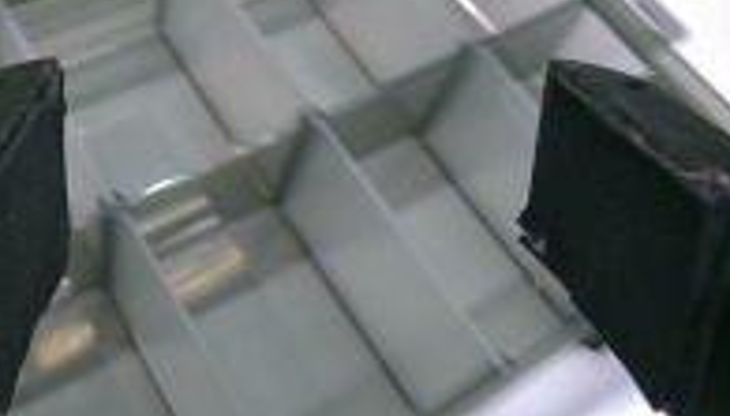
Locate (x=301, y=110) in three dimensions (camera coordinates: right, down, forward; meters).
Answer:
(-0.014, -0.021, 0.176)

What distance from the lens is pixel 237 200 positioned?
0.624ft

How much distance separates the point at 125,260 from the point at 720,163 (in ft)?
0.374

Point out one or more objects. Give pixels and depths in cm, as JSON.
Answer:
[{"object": "box", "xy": [245, 159], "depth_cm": 16.9}]

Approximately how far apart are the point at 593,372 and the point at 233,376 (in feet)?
0.294

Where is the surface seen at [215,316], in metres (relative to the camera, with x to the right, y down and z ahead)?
(-0.035, 0.025, 0.191)

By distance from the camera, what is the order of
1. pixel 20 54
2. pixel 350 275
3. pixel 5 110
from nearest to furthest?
pixel 5 110, pixel 20 54, pixel 350 275

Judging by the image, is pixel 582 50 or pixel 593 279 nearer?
pixel 593 279

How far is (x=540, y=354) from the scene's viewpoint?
6.49 inches

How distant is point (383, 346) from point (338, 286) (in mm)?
18

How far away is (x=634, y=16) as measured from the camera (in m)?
0.225

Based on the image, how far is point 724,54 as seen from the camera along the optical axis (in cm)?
28.5

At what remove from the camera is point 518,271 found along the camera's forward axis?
0.219 m

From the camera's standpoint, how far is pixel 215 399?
0.483ft

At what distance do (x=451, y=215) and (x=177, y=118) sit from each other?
0.077 metres

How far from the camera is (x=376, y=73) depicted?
233 mm

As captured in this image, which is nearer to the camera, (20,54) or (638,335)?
(638,335)

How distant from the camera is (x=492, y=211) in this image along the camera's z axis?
0.725 ft
